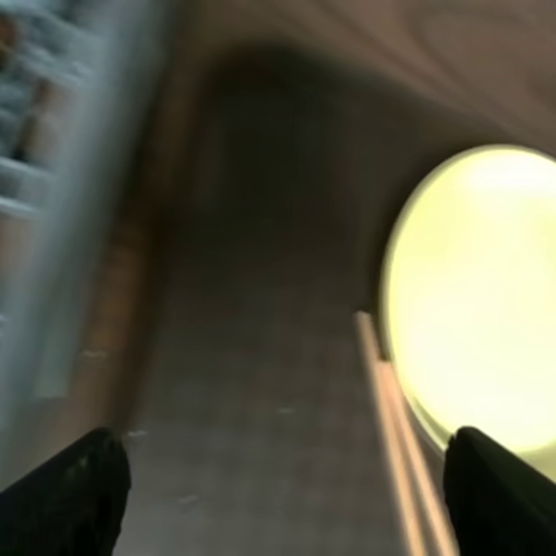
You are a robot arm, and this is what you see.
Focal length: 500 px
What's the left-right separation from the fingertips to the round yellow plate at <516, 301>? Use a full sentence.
Taken left-right from the claw, the round yellow plate at <516, 301> is located 14.0 cm to the right.
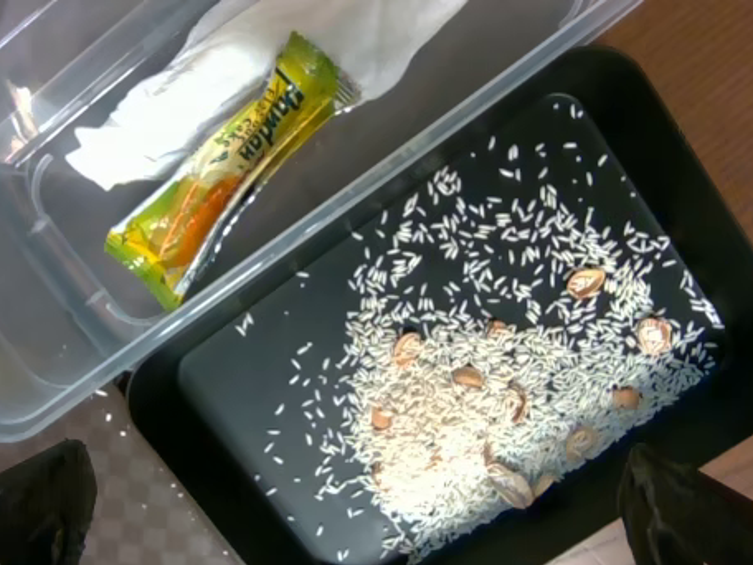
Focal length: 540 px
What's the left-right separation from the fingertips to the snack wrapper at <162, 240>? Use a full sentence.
Taken left-right from the claw, the snack wrapper at <162, 240> is located 8.9 cm to the left.
